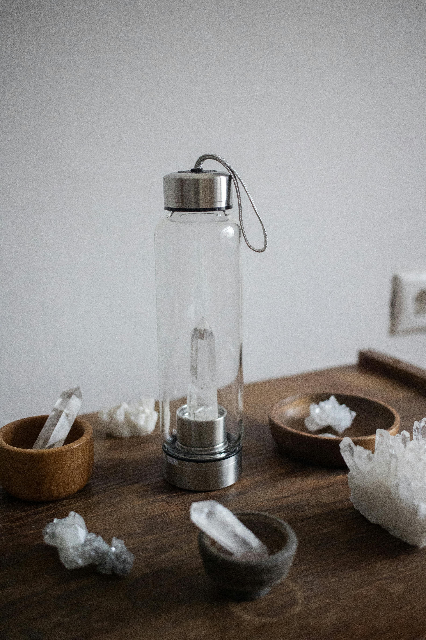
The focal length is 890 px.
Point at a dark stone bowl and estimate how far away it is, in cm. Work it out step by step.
Position in the image: (246, 570)
Edges: (212, 579), (294, 532)
Span in pixels = √((294 - 212)² + (579 - 532)²) = 95 px
Actual span ≈ 6.2 cm
Depth = focal length × actual span / span in pixels = 890 × 6.2 / 95 = 58.1 cm
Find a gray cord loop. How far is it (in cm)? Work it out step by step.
Position in the image: (238, 196)
Edges: (213, 153), (265, 248)
Span in pixels = √((265 - 213)² + (248 - 153)²) = 108 px
Actual span ≈ 8.4 cm
Depth = focal length × actual span / span in pixels = 890 × 8.4 / 108 = 69.2 cm
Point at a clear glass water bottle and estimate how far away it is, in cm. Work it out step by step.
Position in the image: (198, 331)
Edges: (196, 164), (201, 489)
Span in pixels = √((201 - 196)² + (489 - 164)²) = 325 px
Actual span ≈ 26.6 cm
Depth = focal length × actual span / span in pixels = 890 × 26.6 / 325 = 72.8 cm
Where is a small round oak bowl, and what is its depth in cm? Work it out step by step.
Position in the image: (316, 441)
Edges: (271, 432), (398, 419)
Span in pixels = √((398 - 271)² + (432 - 419)²) = 128 px
Actual span ≈ 11.3 cm
Depth = focal length × actual span / span in pixels = 890 × 11.3 / 128 = 78.6 cm
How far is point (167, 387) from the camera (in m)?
0.749
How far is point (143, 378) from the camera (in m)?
0.933
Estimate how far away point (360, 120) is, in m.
0.970
